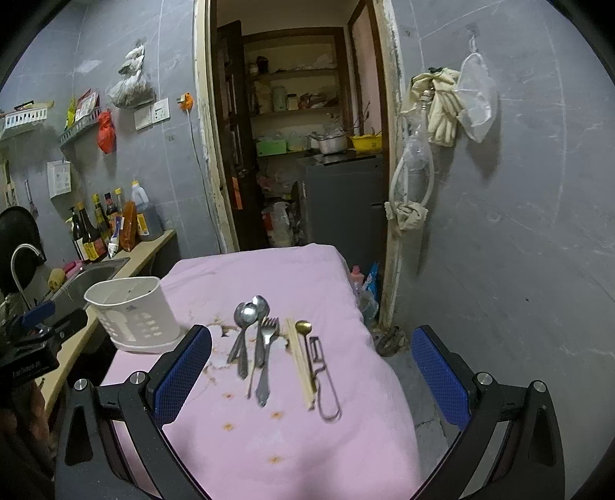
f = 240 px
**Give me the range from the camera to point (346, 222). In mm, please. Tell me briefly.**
Point (346, 222) is at a depth of 1332 millimeters.

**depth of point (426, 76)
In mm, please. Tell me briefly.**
Point (426, 76) has a depth from the camera of 503 millimeters.

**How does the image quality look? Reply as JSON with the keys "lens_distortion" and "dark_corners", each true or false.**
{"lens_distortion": true, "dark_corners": true}

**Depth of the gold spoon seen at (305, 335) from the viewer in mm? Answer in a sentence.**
The distance between the lens and the gold spoon seen at (305, 335) is 381 millimeters.

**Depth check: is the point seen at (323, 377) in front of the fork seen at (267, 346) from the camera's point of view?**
Yep.

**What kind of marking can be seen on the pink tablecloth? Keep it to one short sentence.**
It has small orange-brown flower-like motifs scattered on it.

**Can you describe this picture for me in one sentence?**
A kitchen with grey walls has a cloth-covered table holding utensils and a white basket, with a counter of bottles on the left, a doorway to shelves behind, and black gripper arms in the foreground.

